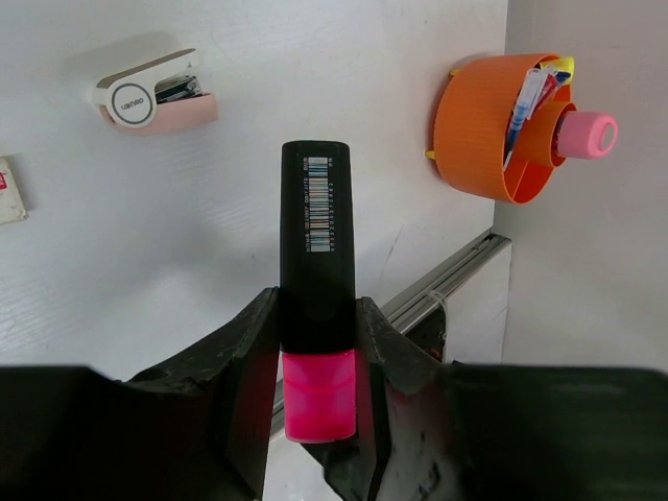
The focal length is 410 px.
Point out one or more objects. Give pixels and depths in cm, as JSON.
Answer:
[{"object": "black highlighter", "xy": [316, 225], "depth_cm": 14.0}, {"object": "pink tube", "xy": [586, 134], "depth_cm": 36.4}]

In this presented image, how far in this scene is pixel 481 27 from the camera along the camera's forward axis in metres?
0.46

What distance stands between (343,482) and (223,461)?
0.09m

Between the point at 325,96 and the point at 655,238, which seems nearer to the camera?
the point at 325,96

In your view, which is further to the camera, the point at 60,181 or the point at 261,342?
the point at 60,181

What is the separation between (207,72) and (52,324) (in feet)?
0.61

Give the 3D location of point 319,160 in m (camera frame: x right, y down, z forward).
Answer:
(-0.005, -0.032, 0.141)

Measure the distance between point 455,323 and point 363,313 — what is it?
53.0cm

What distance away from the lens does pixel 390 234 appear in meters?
0.45

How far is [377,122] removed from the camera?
1.268ft

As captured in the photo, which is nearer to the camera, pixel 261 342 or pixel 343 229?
pixel 261 342

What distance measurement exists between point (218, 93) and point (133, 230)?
0.11m

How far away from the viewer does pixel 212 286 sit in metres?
0.32

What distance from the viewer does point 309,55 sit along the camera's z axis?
0.32 meters

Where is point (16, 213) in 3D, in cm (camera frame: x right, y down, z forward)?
(-16.3, -2.1, 20.7)

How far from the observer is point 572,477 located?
0.03m

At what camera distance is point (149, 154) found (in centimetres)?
25.7

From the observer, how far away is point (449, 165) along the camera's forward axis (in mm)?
433
